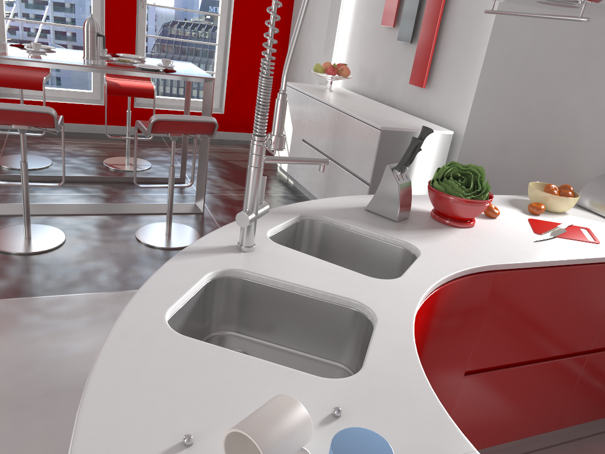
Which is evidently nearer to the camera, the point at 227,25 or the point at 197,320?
the point at 197,320

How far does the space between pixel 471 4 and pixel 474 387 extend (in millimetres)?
2861

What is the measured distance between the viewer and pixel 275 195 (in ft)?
15.1

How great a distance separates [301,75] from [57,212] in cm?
317

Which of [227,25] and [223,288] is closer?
[223,288]

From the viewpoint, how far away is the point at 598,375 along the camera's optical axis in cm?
207

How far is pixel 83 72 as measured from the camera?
5.45 metres

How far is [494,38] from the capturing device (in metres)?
3.17

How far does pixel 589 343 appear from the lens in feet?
6.38

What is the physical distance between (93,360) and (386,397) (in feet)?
5.55

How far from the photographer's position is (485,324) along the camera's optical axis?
5.46 ft

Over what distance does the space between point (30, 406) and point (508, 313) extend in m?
1.74

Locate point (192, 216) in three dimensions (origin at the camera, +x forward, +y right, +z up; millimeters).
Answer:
(3875, -815, 81)

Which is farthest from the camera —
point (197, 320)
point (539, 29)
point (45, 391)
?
point (539, 29)

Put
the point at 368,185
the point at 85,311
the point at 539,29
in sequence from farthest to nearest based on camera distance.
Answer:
the point at 368,185 > the point at 539,29 > the point at 85,311

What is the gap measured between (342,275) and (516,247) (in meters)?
0.71

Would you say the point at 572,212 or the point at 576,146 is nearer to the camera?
the point at 572,212

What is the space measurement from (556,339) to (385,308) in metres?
0.97

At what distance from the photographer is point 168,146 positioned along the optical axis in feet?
18.2

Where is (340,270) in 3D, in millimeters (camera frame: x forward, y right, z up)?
(1376, 100, -114)

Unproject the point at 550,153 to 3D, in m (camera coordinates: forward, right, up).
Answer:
(2.82, 1.34, 0.40)

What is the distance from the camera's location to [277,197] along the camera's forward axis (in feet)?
14.9

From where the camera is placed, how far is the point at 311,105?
4.44 meters
